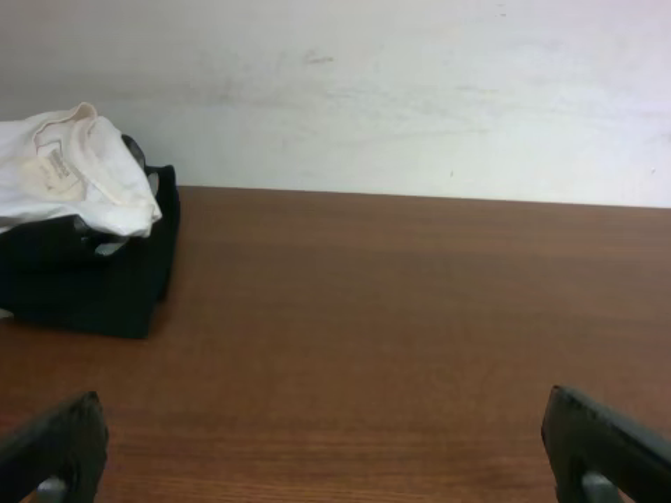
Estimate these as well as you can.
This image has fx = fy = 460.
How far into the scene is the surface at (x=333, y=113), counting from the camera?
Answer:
0.583 metres
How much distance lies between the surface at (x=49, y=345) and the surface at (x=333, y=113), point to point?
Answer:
0.408 metres
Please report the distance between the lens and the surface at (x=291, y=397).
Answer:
0.317 metres
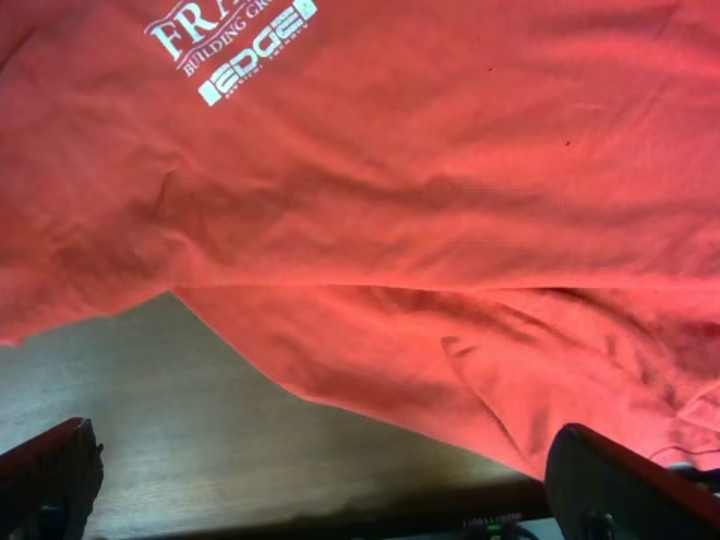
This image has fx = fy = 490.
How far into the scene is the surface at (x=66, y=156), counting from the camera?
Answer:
0.346 metres
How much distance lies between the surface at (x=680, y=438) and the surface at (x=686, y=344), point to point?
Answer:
0.075 metres
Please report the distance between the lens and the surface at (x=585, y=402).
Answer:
0.372 metres
